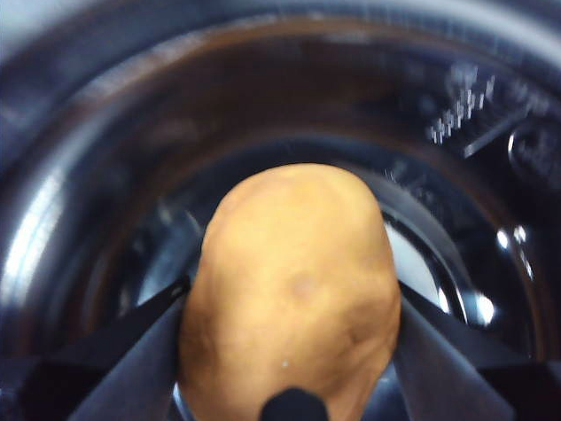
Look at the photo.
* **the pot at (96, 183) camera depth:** 6.0 inches
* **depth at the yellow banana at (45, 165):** no yellow banana visible
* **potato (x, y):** (293, 255)
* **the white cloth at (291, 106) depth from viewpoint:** no white cloth in this image
